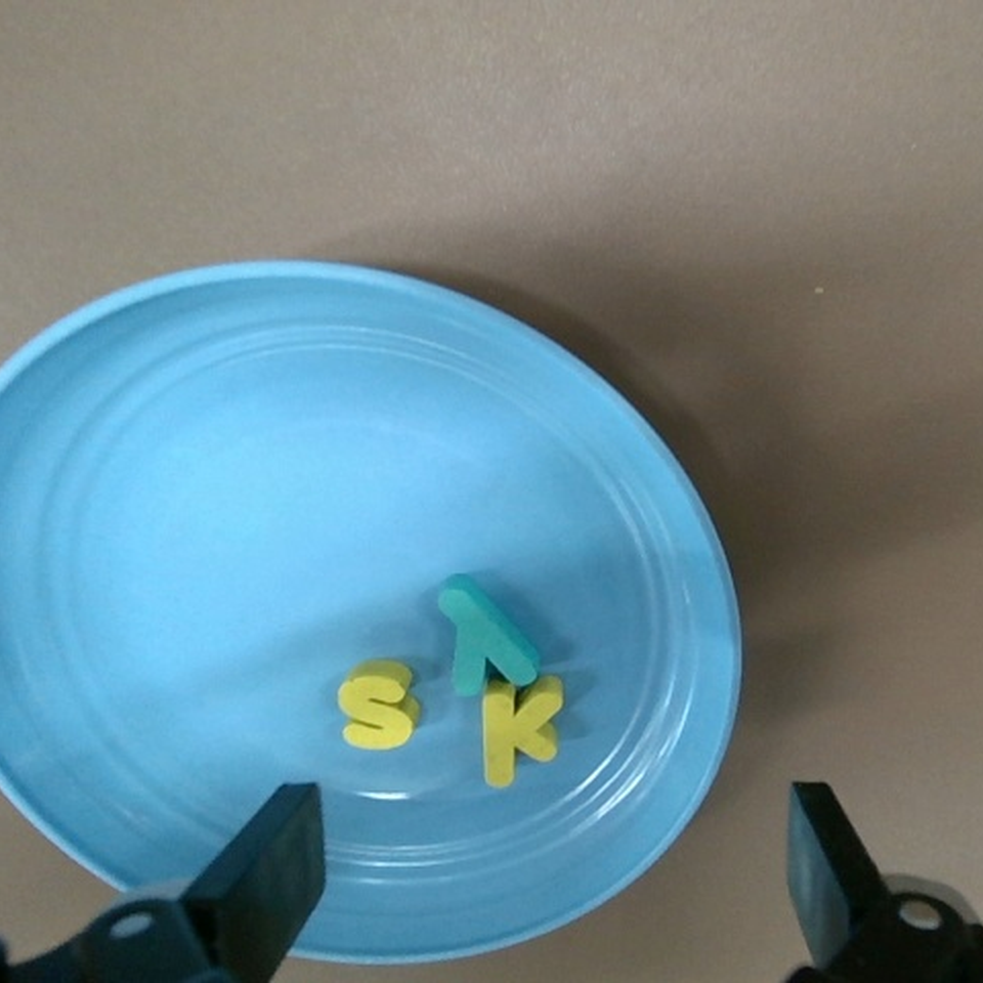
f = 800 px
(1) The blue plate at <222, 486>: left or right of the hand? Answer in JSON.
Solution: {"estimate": "left"}
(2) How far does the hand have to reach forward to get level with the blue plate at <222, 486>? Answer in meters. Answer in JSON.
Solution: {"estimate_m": 0.039}
